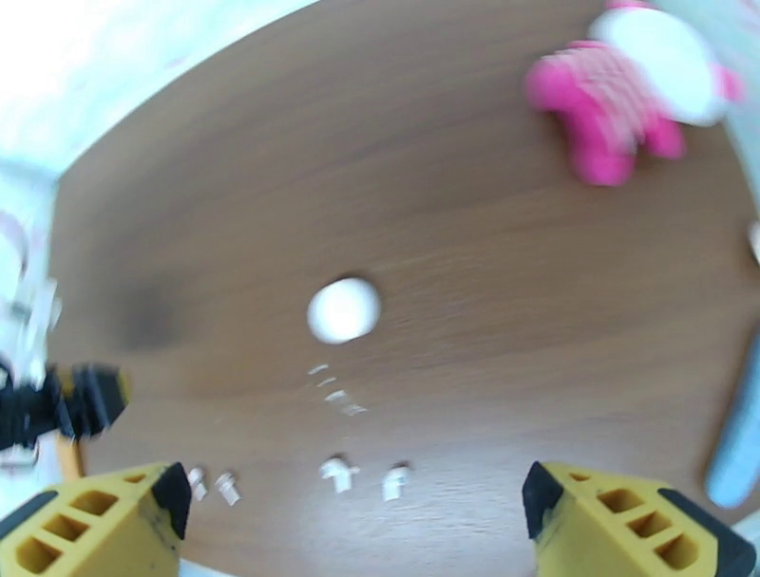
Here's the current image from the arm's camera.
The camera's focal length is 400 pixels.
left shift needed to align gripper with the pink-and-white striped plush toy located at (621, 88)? no
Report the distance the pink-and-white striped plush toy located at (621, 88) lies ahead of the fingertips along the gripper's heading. 20 centimetres
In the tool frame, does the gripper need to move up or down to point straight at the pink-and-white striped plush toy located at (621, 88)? up
